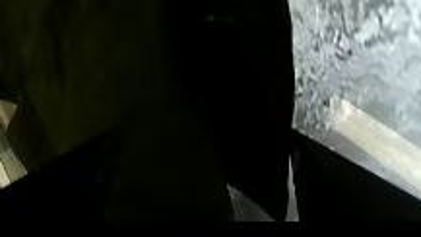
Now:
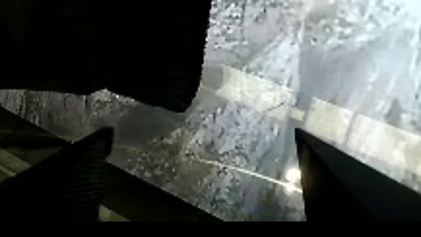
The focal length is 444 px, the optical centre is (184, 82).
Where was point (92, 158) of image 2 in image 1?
on the gripper
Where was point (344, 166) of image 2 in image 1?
on the gripper
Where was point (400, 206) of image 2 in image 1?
on the gripper
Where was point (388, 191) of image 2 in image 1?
on the gripper
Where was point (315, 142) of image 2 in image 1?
on the gripper
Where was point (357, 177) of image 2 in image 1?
on the gripper
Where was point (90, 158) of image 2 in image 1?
on the gripper
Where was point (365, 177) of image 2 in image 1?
on the gripper
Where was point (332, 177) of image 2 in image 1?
on the gripper
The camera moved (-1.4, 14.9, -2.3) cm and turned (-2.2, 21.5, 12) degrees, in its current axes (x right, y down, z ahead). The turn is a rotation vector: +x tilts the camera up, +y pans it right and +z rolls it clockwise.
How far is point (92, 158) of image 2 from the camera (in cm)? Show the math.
In image 1: it moves with the camera, so can't triangulate
Depth ≈ 14.3 cm
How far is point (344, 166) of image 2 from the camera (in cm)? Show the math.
In image 1: it moves with the camera, so can't triangulate
Depth ≈ 13.1 cm
